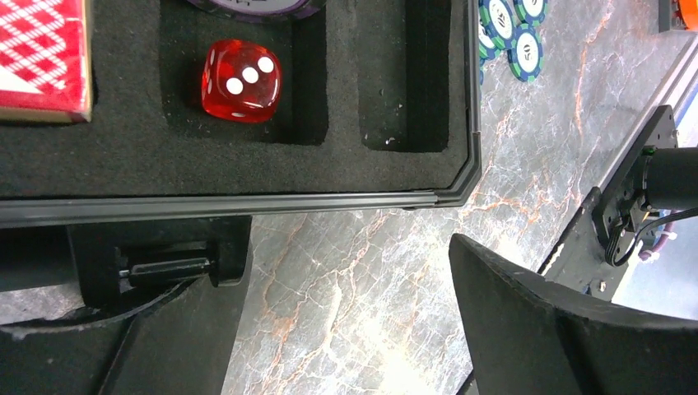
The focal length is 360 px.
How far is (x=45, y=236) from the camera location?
0.095m

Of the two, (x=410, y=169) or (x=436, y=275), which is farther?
(x=436, y=275)

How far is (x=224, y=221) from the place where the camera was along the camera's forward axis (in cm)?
8.6

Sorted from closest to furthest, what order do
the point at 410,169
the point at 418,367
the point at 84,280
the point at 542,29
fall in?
the point at 84,280, the point at 410,169, the point at 418,367, the point at 542,29

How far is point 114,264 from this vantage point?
0.074 metres

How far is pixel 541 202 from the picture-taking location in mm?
279

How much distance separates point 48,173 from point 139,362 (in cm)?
4.0

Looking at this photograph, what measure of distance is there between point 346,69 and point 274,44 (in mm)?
25

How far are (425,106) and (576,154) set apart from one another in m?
0.236

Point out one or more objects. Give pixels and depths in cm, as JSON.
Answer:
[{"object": "red card deck", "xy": [40, 58], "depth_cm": 5.8}, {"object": "red die", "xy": [240, 80], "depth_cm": 8.8}, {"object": "teal chips", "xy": [520, 38], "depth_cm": 24.7}]

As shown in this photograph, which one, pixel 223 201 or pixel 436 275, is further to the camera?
pixel 436 275

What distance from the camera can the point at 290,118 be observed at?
0.365 feet

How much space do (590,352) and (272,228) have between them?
126mm

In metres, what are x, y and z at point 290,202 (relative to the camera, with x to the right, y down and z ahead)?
(-0.016, 0.001, 0.092)

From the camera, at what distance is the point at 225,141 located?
0.083 meters

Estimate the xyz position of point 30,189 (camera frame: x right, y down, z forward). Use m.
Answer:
(-0.059, -0.002, 0.064)

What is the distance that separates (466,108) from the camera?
13.4 centimetres

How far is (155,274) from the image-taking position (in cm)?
8.0
